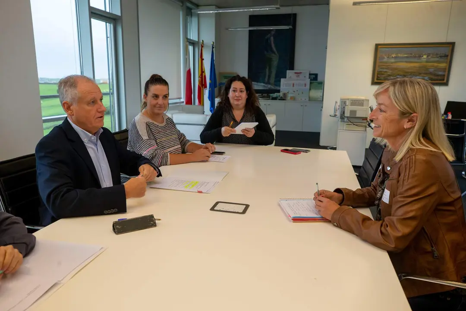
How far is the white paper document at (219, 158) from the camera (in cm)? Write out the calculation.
Opposite edges: (209, 158), (228, 159)
Real span across the view ≈ 14.3 cm
Span in pixels = sqrt((228 - 209)^2 + (159 - 158)^2) = 19 px
Focal length ≈ 320 px
Distance = focal length * real span / span in pixels = 320 * 14.3 / 19 = 240.8 cm
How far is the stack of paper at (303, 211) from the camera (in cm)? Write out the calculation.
Opposite edges: (279, 200), (327, 220)
Real span across the view ≈ 23.1 cm
Span in pixels = sqrt((327 - 279)^2 + (220 - 200)^2) = 52 px
Distance = focal length * real span / span in pixels = 320 * 23.1 / 52 = 142.2 cm
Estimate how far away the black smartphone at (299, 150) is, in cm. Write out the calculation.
Opposite edges: (290, 148), (310, 151)
Real span across the view ≈ 17.3 cm
Span in pixels = sqrt((310 - 290)^2 + (151 - 148)^2) = 20 px
Distance = focal length * real span / span in pixels = 320 * 17.3 / 20 = 276.8 cm
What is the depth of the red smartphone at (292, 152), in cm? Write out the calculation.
Opposite edges: (280, 149), (300, 153)
Real span across the view ≈ 17.2 cm
Span in pixels = sqrt((300 - 280)^2 + (153 - 149)^2) = 20 px
Distance = focal length * real span / span in pixels = 320 * 17.2 / 20 = 275.2 cm
